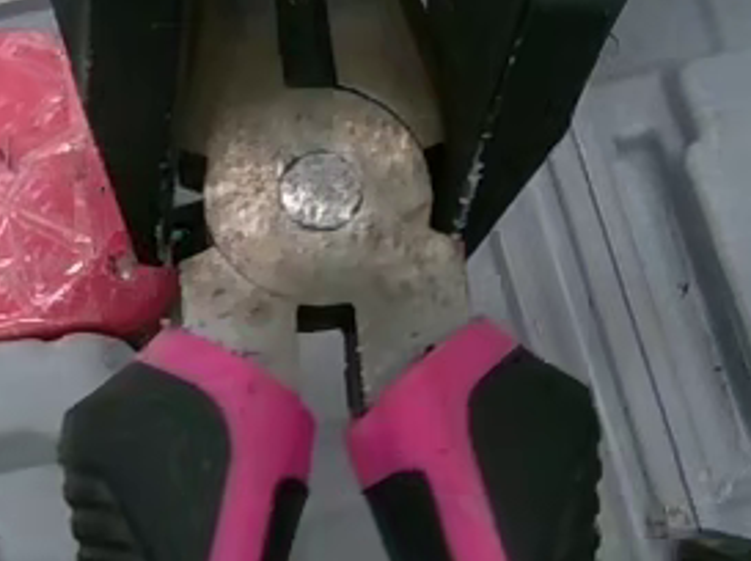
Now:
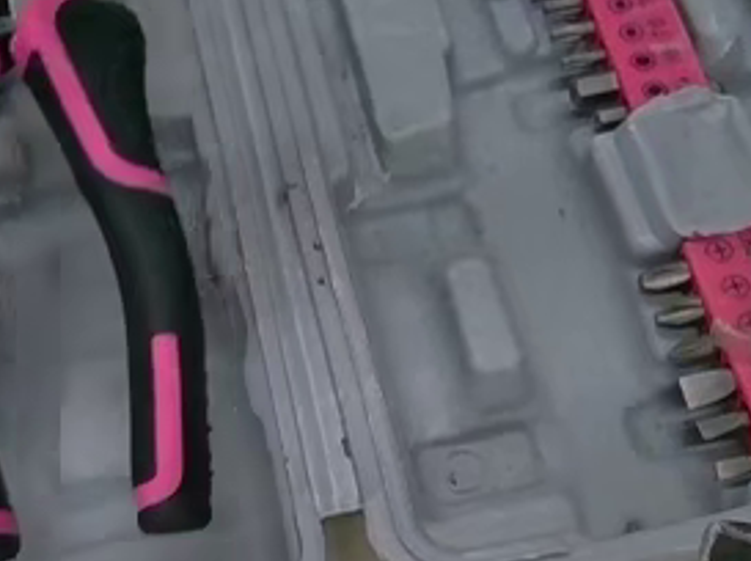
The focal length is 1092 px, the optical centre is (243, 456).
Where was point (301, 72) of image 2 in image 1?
[644, 301]
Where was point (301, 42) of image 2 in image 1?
[635, 247]
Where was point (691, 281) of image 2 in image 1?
out of view
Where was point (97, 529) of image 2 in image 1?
out of view
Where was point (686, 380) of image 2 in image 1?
out of view
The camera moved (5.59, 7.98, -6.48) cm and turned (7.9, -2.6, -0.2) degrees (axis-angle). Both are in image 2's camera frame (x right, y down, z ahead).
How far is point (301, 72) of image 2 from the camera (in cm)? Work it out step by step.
Match in image 1: (644, 301)
Lens distortion: small
With the camera's turn undone = (644, 301) rotated by (-7.9, 2.6, 0.2) degrees = (697, 453)
Parallax in x = 697 − 301 = 396 px
Pixels from centre = 697 − 243 = 454 px
Depth = (focal length × move right − pixels from centre × move ahead) ÷ parallax = (1092 × 5.59 − 454 × (-6.48)) ÷ 396 = (6104.28 − (-2941.92)) ÷ 396 = 9046.2 ÷ 396 = 22.8 cm
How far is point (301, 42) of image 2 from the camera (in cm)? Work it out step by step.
Match in image 1: (635, 247)
Lens distortion: small
With the camera's turn undone = (635, 247) rotated by (-7.9, 2.6, 0.2) degrees = (685, 399)
Parallax in x = 685 − 301 = 384 px
Pixels from centre = 685 − 243 = 442 px
Depth = (focal length × move right − pixels from centre × move ahead) ÷ parallax = (1092 × 5.59 − 442 × (-6.48)) ÷ 384 = (6104.28 − (-2864.16)) ÷ 384 = 8968.44 ÷ 384 = 23.4 cm
